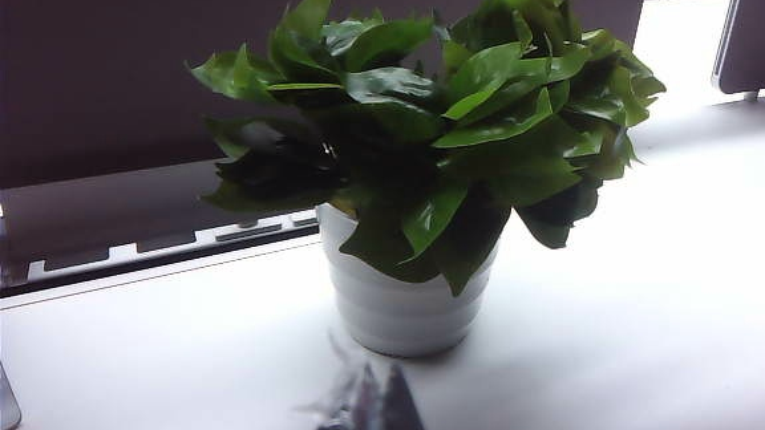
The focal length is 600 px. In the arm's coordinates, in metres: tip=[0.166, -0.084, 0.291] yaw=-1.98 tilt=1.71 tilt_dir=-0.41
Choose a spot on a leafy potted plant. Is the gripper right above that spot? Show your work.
Leafy potted plant: pixel (426, 159)
Going straight down, the gripper lands: below the picture
Offset right in the picture: about 0.002 m
Offset up in the picture: about 0.224 m
Picture right, in the arm's axes = (cos(yaw), sin(yaw)) = (cos(-1.98), sin(-1.98)) = (-0.398, -0.917)
Picture up, in the arm's axes = (-sin(yaw), cos(yaw)) = (0.917, -0.398)
Move = offset right * picture right + offset up * picture up = 0.002 * (-0.398, -0.917) + 0.224 * (0.917, -0.398) = (0.205, -0.091) m
Goal = tip + move = (0.166, -0.084) + (0.205, -0.091) = (0.371, -0.175) m
Length of the move = sqrt(0.205^2 + (-0.091)^2) = 0.224 m
Lined up (within 0.02 m)? 0.224 >= 0.02, so no
